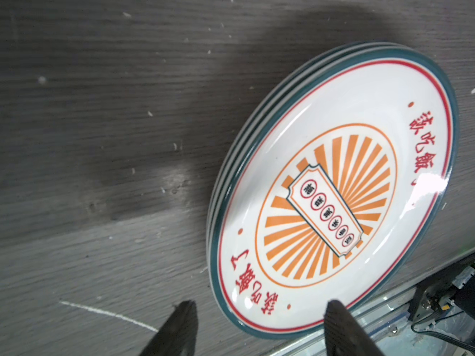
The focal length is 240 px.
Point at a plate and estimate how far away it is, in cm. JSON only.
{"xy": [324, 208], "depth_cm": 15.1}
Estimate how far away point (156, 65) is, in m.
0.098
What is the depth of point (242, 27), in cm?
10.6
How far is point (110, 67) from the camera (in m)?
0.092
